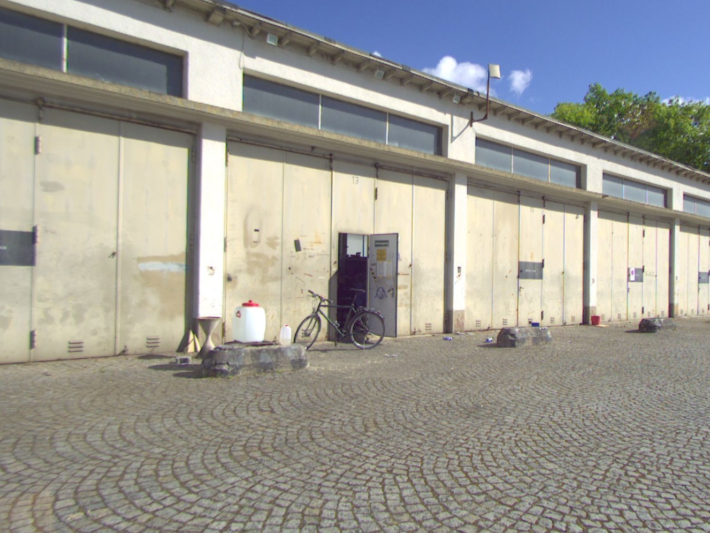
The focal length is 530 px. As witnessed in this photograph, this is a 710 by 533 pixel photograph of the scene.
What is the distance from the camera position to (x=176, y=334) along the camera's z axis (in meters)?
8.99

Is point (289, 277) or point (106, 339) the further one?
point (289, 277)

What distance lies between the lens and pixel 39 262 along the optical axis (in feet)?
26.1

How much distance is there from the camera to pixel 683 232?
19.8 m

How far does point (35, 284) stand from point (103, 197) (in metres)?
1.52

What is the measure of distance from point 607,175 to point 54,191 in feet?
50.5

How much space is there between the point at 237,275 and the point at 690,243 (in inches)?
739

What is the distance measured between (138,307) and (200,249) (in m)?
1.29

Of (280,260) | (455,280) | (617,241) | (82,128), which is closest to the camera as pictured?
(82,128)

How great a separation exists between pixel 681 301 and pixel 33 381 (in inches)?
829

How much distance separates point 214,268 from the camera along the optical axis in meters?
9.24

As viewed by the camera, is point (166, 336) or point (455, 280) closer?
point (166, 336)

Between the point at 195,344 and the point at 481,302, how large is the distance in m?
7.20

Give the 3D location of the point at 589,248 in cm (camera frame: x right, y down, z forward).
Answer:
(731, -55, 1598)

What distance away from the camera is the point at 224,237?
9459 mm

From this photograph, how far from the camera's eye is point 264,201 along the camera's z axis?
9927mm

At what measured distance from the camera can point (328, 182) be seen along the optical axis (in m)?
10.7

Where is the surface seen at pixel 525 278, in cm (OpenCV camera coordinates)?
(467, 32, 1422)

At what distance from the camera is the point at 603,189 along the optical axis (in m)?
16.3

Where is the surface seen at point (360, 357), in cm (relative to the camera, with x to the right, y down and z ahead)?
(10, 145, 879)

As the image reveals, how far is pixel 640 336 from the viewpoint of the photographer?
41.7 feet

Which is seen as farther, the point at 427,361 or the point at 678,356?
the point at 678,356

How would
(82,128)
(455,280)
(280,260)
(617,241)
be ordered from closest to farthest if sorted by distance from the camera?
(82,128)
(280,260)
(455,280)
(617,241)
